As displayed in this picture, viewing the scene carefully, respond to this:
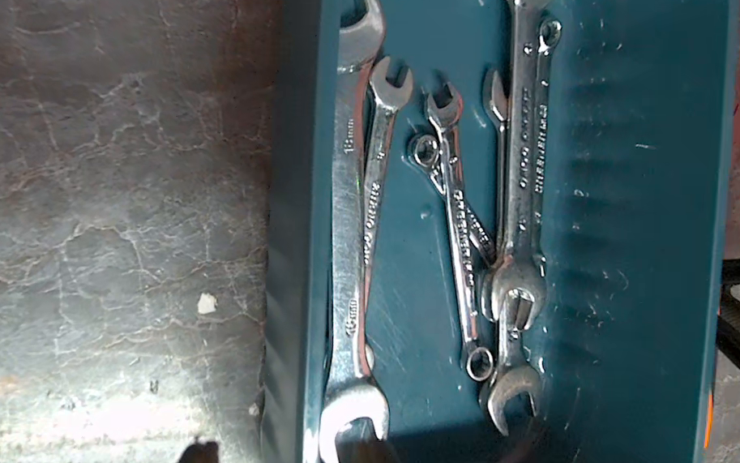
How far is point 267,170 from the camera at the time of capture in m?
0.197

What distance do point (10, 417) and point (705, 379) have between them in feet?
0.795

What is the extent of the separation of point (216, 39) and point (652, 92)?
17.2cm

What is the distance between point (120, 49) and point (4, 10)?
0.035 m

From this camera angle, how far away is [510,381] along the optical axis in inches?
10.24

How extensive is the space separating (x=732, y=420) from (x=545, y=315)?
0.180 meters

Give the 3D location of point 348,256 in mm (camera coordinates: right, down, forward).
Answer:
(-10, 8, 212)

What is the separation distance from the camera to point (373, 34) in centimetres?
20.1

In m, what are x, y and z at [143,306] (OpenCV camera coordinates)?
(-0.079, 0.024, 0.181)

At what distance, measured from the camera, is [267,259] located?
0.629 feet

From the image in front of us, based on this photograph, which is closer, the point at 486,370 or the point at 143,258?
the point at 143,258

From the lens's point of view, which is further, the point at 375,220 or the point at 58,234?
the point at 375,220

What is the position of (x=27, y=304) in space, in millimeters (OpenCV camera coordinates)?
(-109, 22, 162)

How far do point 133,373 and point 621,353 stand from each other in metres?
0.194

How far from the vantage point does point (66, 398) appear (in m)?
0.173

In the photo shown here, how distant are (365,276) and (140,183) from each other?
9.2cm

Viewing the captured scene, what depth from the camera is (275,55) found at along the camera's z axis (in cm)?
19.1

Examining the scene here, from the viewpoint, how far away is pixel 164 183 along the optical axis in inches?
7.01

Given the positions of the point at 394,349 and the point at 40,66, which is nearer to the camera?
the point at 40,66

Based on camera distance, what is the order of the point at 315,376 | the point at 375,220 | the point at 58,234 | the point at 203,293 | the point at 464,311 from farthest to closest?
1. the point at 464,311
2. the point at 375,220
3. the point at 203,293
4. the point at 58,234
5. the point at 315,376

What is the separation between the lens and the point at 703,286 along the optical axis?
0.739ft

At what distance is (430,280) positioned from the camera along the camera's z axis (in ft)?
0.791

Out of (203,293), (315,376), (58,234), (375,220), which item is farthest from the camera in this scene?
(375,220)
